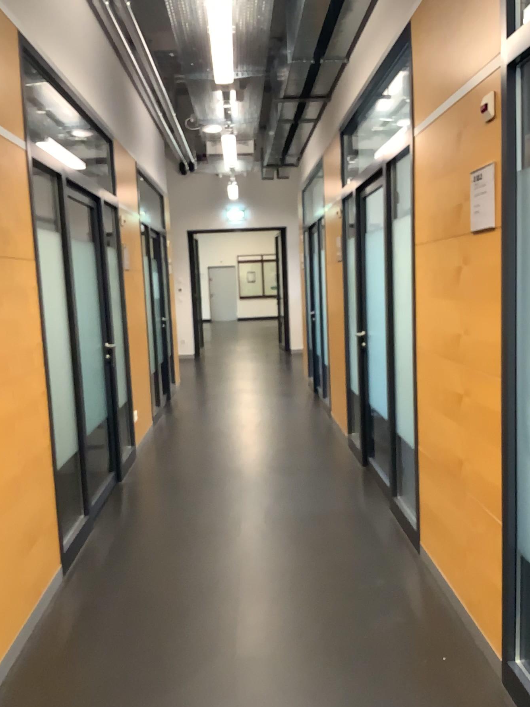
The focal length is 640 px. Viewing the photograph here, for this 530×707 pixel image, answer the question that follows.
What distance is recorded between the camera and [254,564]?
10.6 feet

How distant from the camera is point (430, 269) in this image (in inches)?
112

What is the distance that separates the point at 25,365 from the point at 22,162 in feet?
2.75

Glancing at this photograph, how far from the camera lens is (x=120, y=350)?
5.01m

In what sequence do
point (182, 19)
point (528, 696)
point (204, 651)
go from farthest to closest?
point (182, 19) → point (204, 651) → point (528, 696)

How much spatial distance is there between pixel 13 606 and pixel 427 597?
1718 mm

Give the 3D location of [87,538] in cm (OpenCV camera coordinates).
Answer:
(-100, 105, 365)

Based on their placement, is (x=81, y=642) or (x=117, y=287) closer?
(x=81, y=642)

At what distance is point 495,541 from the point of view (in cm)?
221

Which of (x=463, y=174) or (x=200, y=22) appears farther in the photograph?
(x=200, y=22)

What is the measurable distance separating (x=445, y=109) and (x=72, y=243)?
2379mm

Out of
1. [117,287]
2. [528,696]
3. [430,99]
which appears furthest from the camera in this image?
[117,287]

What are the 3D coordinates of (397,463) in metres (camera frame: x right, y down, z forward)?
(0.87, 0.72, 4.18)

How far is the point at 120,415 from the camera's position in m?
4.95

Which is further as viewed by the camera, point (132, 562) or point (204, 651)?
point (132, 562)

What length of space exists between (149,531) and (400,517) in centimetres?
145

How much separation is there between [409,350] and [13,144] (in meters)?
2.08

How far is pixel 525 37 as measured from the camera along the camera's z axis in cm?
179

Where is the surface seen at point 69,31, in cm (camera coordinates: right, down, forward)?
(-111, -182, 365)

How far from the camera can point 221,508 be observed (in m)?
4.05

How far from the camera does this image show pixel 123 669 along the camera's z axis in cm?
241

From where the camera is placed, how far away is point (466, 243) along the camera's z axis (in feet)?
7.72

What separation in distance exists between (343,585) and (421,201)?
1.81 meters
